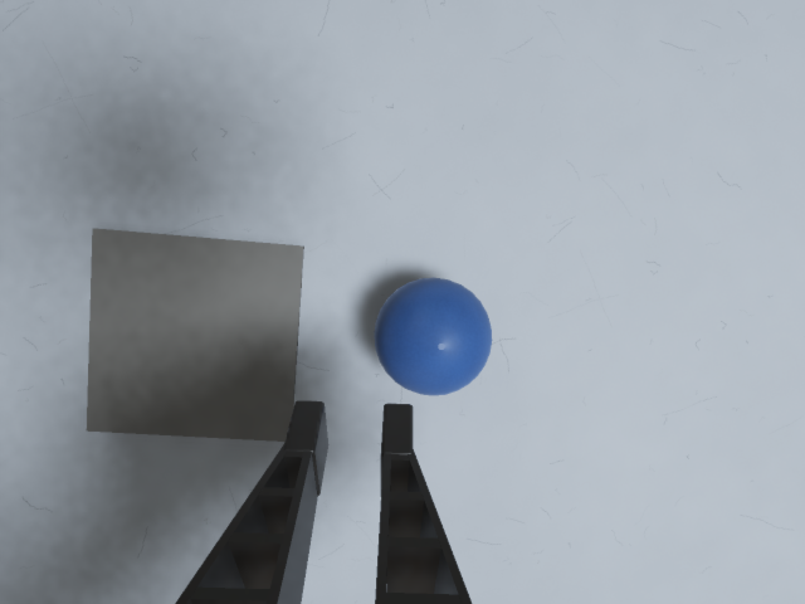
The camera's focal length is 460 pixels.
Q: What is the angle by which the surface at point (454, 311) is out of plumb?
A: 55°
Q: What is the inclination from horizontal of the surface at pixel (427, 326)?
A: 22°
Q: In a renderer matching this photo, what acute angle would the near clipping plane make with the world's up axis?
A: 84°
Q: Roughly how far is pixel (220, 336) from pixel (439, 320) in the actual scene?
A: 9 cm
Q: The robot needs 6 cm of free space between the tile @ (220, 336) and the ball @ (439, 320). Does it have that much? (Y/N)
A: N
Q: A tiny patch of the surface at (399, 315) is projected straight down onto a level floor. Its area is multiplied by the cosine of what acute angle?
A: 50°
